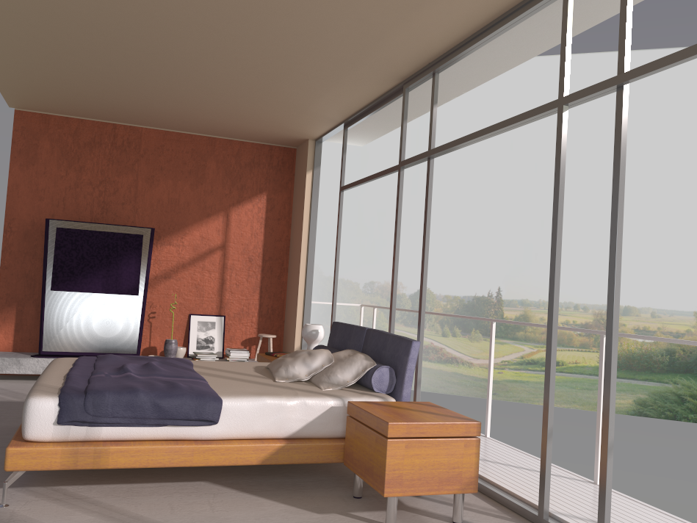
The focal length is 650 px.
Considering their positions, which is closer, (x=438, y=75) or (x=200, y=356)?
(x=438, y=75)

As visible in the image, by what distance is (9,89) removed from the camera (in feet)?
22.7

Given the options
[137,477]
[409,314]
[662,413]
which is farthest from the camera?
[409,314]

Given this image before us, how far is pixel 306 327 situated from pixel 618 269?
337 centimetres

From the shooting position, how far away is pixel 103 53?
18.4 ft

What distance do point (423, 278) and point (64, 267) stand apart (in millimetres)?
4446

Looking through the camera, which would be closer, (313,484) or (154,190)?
(313,484)

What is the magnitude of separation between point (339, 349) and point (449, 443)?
2.15 meters

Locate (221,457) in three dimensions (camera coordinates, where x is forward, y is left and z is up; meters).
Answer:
(3.77, 0.74, -1.13)

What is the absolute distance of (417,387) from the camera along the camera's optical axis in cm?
526

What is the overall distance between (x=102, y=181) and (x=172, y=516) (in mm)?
5571

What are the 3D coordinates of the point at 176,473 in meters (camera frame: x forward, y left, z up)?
(4.18, 1.10, -1.36)

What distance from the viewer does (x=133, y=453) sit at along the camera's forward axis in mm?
3607

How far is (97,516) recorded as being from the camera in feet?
10.9

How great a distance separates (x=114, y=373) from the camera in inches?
167

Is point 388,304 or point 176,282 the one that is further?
point 388,304

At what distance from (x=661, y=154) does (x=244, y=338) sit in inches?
750

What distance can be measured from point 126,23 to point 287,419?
3215 millimetres

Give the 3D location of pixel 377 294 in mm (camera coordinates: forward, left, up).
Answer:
(25567, -1121, -1310)

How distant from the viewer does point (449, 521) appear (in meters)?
3.63

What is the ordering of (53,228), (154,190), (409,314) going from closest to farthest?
(53,228) < (154,190) < (409,314)

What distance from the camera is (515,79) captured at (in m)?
24.3

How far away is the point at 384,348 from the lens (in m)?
4.74
